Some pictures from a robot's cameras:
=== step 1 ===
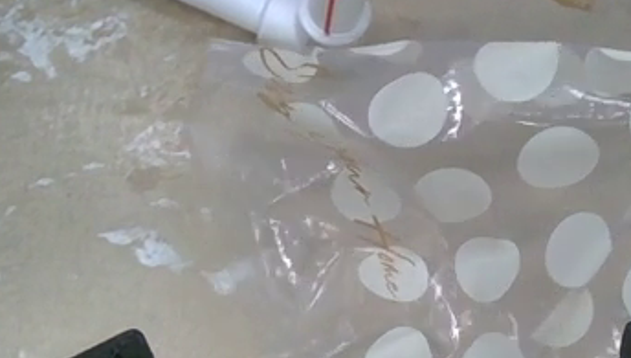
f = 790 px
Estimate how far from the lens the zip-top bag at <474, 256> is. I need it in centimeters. 32 centimetres.
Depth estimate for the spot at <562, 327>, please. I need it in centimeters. 31 centimetres.
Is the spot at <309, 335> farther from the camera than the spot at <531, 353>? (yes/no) Yes.
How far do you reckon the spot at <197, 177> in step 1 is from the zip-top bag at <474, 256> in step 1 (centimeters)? 15 centimetres.
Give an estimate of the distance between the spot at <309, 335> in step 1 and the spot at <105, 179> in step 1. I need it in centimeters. 12 centimetres.
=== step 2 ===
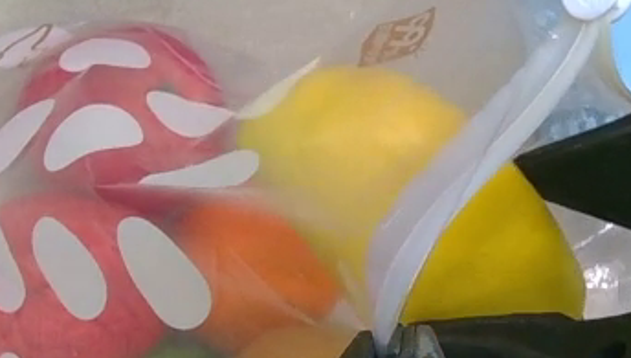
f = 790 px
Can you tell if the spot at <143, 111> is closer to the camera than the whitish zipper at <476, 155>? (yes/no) No.
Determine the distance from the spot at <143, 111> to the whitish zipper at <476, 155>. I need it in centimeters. 14 centimetres.
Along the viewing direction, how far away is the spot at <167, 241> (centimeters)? 23 centimetres.
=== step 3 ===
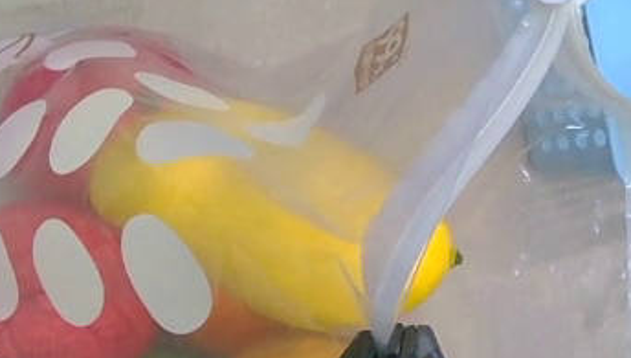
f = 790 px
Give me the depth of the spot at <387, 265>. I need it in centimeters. 14 centimetres.
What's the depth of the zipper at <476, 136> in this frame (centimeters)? 16 centimetres.
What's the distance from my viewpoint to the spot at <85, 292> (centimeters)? 24 centimetres.
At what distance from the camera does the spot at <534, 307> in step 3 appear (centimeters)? 43 centimetres.
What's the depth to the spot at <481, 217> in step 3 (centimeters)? 42 centimetres.
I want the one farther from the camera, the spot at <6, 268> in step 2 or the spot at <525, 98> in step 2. The spot at <6, 268> in step 2.
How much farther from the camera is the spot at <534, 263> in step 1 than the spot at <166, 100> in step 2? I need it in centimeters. 5 centimetres.
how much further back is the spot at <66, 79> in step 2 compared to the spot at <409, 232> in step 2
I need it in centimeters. 15 centimetres.
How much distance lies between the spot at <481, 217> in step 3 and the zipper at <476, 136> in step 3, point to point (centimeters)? 27 centimetres.
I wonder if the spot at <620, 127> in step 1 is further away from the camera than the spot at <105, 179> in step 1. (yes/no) No.
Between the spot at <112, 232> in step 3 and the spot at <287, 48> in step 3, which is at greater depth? The spot at <287, 48> in step 3.
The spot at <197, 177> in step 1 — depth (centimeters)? 39 centimetres.
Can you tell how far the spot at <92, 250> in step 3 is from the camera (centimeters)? 24 centimetres.
